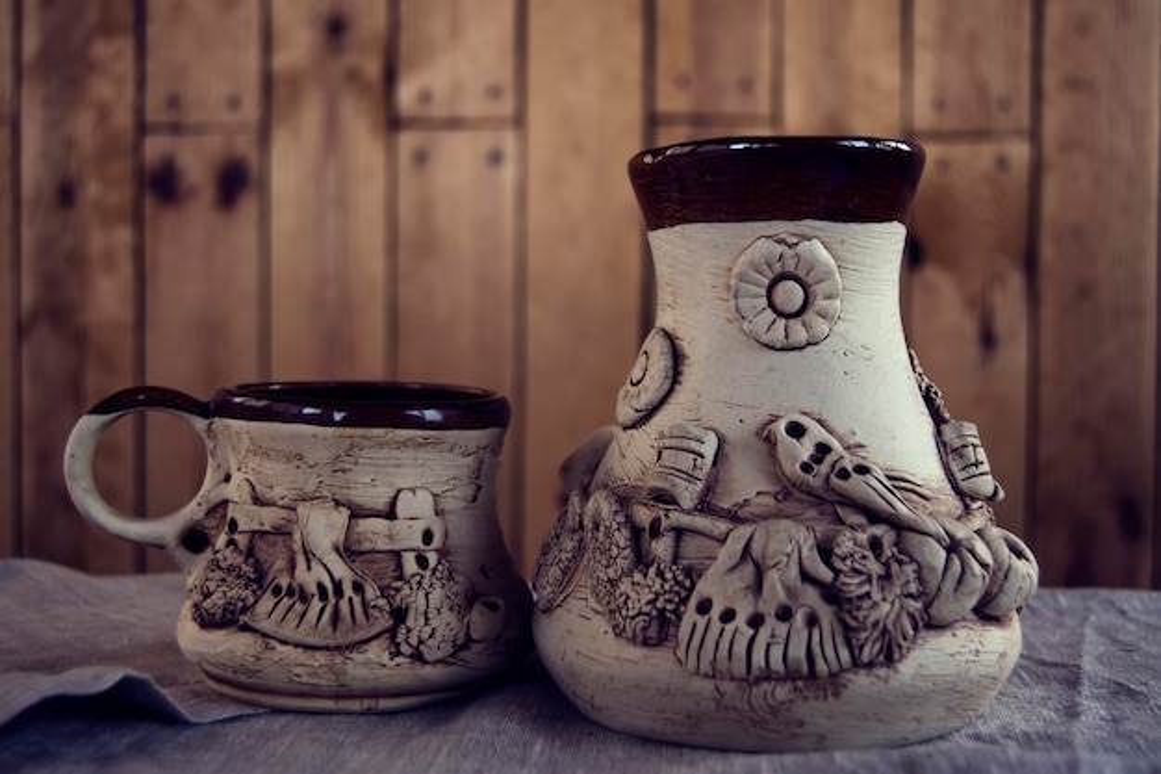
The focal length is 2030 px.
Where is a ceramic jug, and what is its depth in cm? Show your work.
Pixel: (779, 477)
Endpoints: (774, 138), (785, 745)
Size in the image = sqrt((785 - 774)**2 + (745 - 138)**2) = 607 px
True size ~ 16.7 cm
Depth = focal length * true size / size in the image = 2030 * 16.7 / 607 = 55.9 cm
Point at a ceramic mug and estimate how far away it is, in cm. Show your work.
Pixel: (332, 539)
Endpoints: (69, 446), (529, 609)
Size in the image = sqrt((529 - 69)**2 + (609 - 446)**2) = 488 px
True size ~ 14.1 cm
Depth = focal length * true size / size in the image = 2030 * 14.1 / 488 = 58.7 cm
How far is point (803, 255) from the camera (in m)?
0.561
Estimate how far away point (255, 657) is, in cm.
57.9
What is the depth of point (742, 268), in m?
0.563
